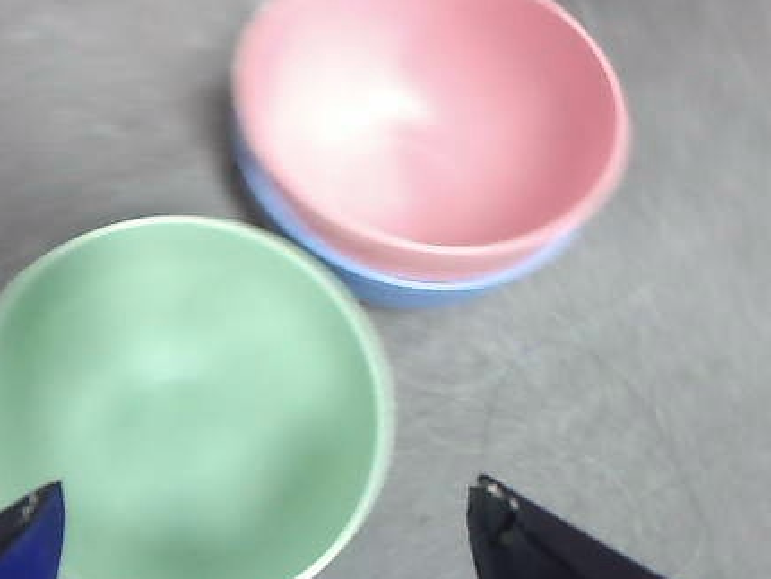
To group a napkin with the green bowl at x=176, y=368, which side of the photo, right or left, should it be placed on? Answer: Left.
Turned upside down by a half turn, would the image show the green bowl at x=176, y=368 in its left half? Answer: No.
